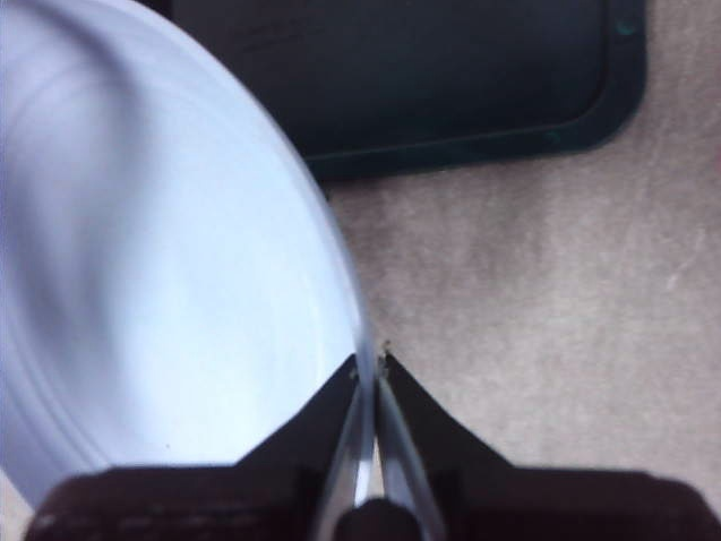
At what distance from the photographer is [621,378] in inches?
7.60

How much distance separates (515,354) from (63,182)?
7.15 inches

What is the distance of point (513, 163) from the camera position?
0.205 metres

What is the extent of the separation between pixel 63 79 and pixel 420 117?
13.1 centimetres

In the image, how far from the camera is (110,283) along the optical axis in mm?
186

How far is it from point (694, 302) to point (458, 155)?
10.2 cm

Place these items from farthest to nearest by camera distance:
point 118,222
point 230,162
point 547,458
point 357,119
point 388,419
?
point 357,119
point 547,458
point 118,222
point 230,162
point 388,419

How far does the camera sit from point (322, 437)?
0.289 feet

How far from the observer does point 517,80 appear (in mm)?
198

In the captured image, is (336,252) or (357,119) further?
(357,119)

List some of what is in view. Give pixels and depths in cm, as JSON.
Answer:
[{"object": "black tray", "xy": [452, 78], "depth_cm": 21.0}]

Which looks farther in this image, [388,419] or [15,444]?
[15,444]

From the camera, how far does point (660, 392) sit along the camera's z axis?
7.38 inches

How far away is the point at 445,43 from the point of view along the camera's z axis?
0.210 m

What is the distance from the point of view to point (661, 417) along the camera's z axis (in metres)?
0.188

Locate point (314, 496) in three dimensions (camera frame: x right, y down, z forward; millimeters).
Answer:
(-6, 31, 70)

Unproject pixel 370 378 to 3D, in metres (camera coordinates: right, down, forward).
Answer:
(0.002, 0.024, 0.115)

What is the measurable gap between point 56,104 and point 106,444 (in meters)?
0.122
